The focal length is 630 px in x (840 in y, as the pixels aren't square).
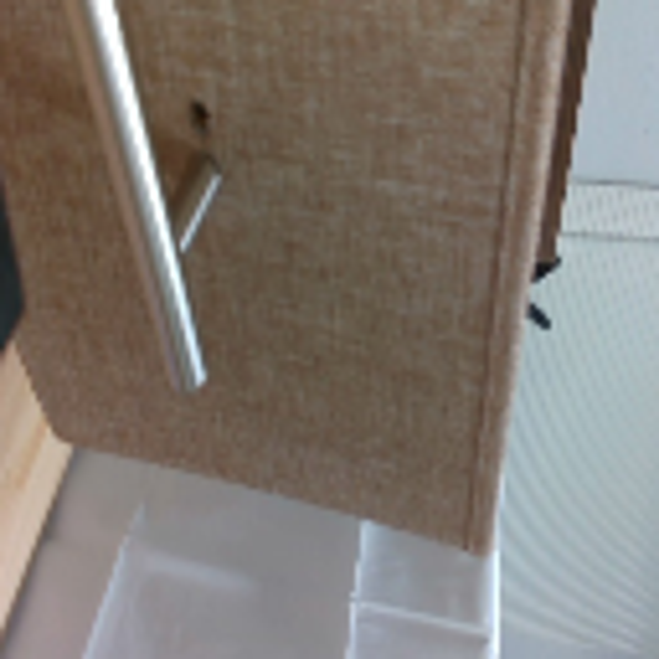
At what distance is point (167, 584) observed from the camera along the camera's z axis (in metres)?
0.639

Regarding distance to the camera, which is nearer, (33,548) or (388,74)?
(388,74)

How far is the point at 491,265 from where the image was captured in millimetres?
179

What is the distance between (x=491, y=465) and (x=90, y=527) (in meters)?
0.560

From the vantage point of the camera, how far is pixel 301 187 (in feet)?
0.603

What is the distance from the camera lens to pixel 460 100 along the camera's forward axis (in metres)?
0.157

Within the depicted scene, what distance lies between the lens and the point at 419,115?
0.533 ft

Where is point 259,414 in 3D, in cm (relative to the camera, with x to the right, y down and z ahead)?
(-2.7, 2.5, 24.5)

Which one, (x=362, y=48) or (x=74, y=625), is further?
(x=74, y=625)

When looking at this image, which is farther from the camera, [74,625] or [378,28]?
[74,625]

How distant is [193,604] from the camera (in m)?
0.627

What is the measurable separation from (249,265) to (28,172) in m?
0.080

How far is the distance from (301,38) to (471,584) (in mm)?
548

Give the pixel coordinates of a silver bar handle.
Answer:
[141, 218]

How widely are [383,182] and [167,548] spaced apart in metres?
0.555

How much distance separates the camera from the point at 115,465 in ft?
2.329

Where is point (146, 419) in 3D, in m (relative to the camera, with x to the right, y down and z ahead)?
(-0.077, 0.029, 0.269)

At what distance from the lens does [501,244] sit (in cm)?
17.5
